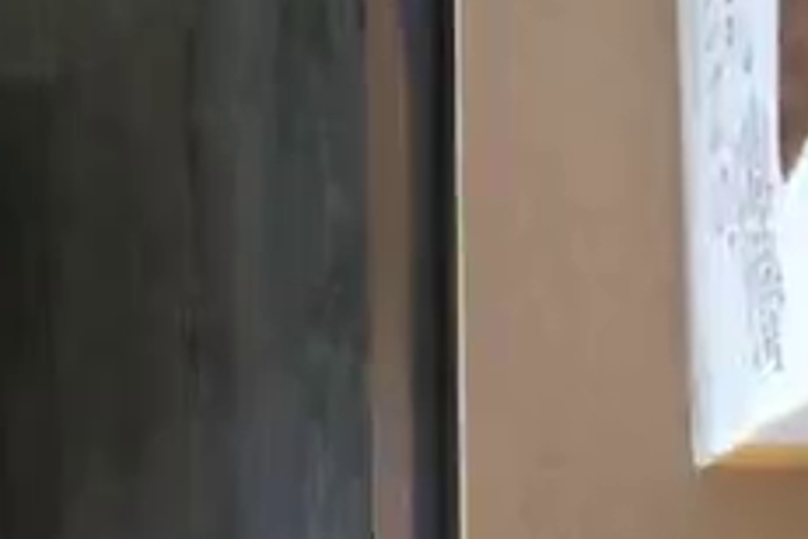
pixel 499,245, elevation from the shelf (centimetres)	0.0
